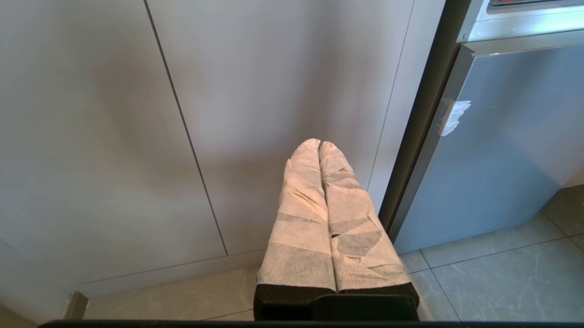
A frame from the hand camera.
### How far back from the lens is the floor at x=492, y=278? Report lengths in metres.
1.073 meters

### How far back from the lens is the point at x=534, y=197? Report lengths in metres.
1.050 meters

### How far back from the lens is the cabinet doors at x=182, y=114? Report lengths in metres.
0.599 meters

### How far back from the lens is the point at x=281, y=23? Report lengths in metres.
0.521 meters

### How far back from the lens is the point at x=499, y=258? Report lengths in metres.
1.126 meters

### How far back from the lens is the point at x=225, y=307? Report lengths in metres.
1.006 meters

